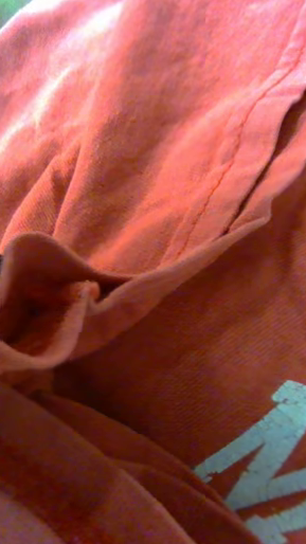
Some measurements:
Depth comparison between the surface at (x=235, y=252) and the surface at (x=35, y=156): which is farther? That's the surface at (x=35, y=156).
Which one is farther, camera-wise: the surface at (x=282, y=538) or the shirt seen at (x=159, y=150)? The shirt seen at (x=159, y=150) is the more distant one.
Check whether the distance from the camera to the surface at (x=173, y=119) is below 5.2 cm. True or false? false
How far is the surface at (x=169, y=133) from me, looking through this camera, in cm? Somewhere near 11.6 cm.
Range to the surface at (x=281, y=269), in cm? I'd estimate 8.4 cm.
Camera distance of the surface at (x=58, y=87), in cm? 14.9 cm.
